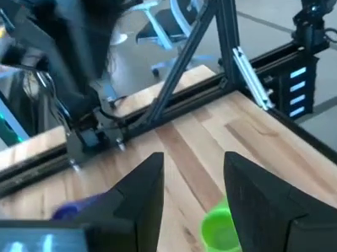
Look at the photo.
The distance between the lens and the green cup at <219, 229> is 16 inches.
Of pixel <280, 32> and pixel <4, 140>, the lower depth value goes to pixel <4, 140>.
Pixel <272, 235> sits 3 inches from the camera.
